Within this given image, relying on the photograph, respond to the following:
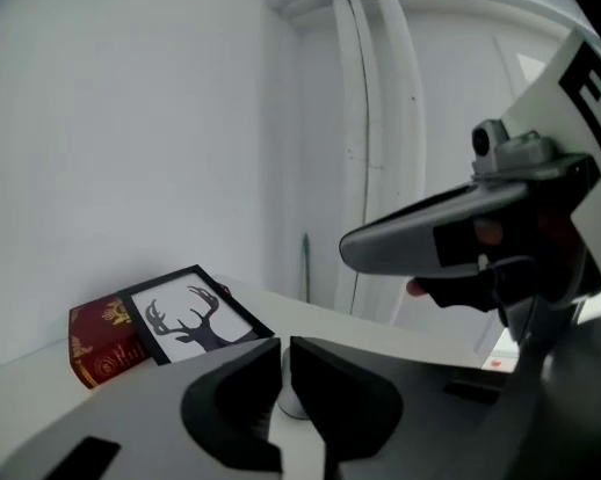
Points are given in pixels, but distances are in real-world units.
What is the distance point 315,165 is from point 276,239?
0.41 meters

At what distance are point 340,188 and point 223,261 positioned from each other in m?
0.60

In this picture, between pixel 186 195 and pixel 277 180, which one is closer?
pixel 186 195

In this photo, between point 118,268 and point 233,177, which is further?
point 233,177

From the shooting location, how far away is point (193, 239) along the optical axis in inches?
15.35

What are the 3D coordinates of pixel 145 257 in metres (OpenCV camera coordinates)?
(-0.322, 0.036, 0.284)

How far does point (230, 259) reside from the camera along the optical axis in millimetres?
512

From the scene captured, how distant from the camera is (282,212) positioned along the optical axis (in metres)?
0.75

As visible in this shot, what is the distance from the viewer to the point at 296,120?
0.76 m

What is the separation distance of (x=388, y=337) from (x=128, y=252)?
506mm

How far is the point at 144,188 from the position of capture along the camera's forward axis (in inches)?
10.58

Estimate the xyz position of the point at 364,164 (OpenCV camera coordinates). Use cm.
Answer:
(21.9, -25.5, 55.6)

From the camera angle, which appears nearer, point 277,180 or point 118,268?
point 118,268

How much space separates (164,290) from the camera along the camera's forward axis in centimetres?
22.2

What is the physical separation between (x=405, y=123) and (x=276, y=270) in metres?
0.74

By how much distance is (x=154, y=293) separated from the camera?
208 millimetres

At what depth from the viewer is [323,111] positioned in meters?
0.74
